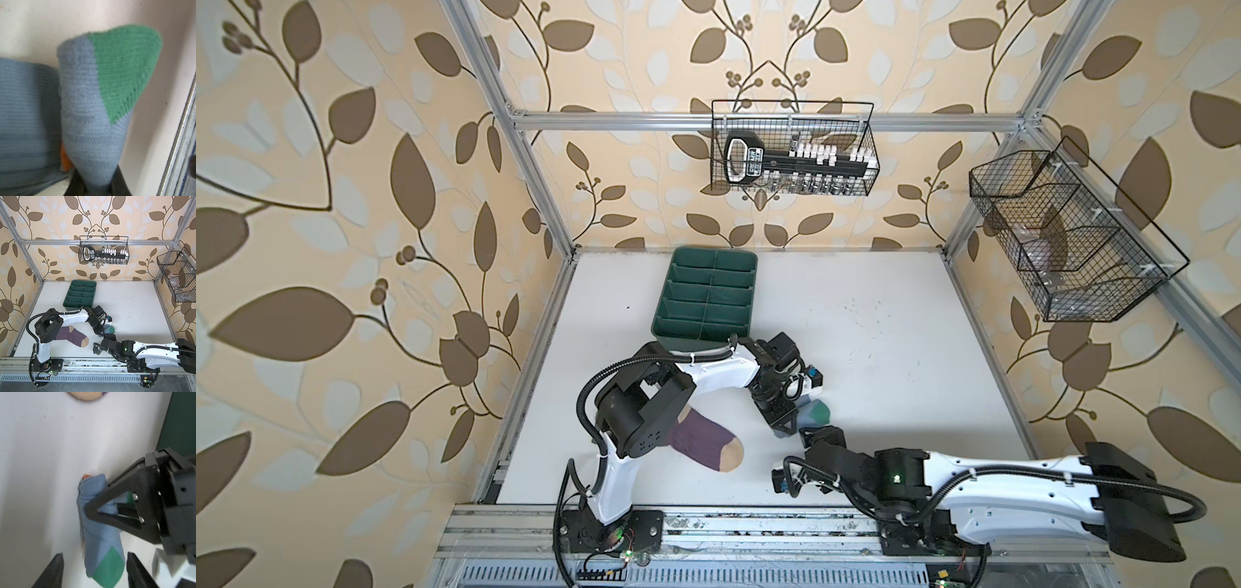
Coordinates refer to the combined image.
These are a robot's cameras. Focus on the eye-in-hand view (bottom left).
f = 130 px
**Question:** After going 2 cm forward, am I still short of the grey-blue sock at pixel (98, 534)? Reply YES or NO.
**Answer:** YES.

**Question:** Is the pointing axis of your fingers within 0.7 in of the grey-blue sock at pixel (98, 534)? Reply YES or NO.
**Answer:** NO.

